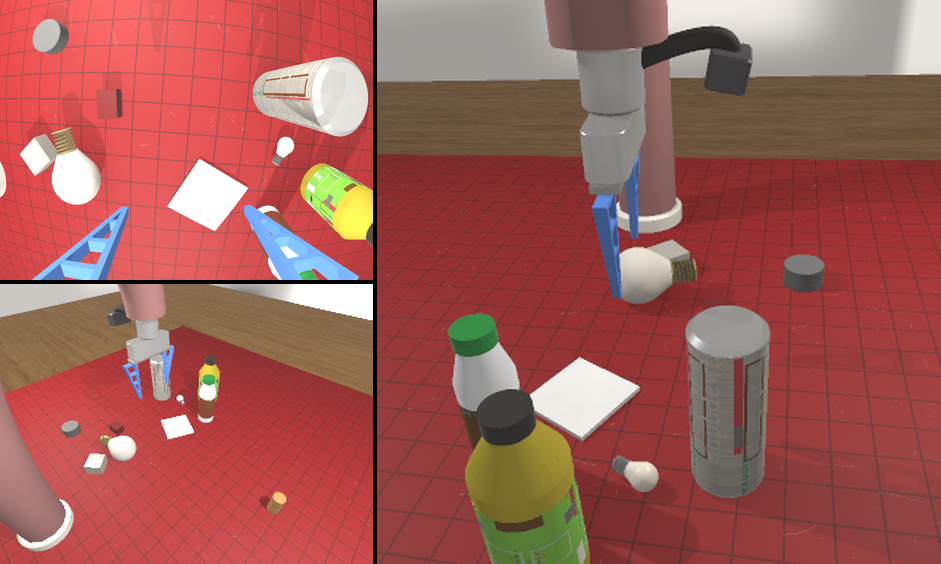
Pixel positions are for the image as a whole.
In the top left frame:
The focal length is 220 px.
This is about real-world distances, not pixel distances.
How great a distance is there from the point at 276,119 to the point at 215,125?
7.7cm

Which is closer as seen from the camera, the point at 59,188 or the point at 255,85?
the point at 59,188

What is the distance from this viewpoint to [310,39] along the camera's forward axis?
23.5cm

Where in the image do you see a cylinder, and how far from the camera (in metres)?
(50, 37), 0.209 metres

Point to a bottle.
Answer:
(346, 204)

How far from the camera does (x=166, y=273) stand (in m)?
0.30

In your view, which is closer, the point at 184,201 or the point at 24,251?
the point at 184,201

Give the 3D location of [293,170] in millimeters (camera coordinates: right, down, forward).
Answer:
(141, 39, 269)

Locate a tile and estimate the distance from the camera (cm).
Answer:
(207, 195), 26.9 cm

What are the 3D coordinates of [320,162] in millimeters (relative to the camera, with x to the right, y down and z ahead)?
(183, 31, 268)

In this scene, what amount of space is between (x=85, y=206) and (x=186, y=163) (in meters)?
0.15

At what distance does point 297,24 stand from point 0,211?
1.764 feet

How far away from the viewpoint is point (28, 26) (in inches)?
8.82

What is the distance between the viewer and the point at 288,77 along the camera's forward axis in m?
0.16

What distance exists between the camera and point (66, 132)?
221mm

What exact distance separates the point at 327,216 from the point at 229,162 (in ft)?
0.44

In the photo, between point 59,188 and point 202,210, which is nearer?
point 59,188

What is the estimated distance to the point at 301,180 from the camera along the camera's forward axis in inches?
10.72

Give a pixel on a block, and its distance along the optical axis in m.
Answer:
[109,104], 0.229 m

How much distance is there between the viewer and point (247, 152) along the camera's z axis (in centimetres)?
26.3

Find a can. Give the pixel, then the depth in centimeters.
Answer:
[315, 95], 12.0 centimeters

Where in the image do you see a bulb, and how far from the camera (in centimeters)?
[73, 171], 21.2 centimeters

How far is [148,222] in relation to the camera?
11.06 inches
